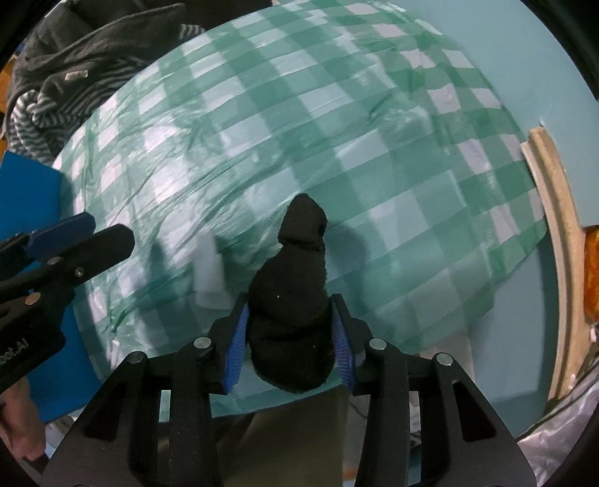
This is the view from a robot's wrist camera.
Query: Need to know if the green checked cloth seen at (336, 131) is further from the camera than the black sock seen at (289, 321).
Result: yep
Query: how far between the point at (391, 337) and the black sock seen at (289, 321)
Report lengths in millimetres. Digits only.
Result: 82
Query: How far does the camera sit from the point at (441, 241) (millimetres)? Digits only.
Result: 135
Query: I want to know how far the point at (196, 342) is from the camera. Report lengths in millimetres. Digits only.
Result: 75
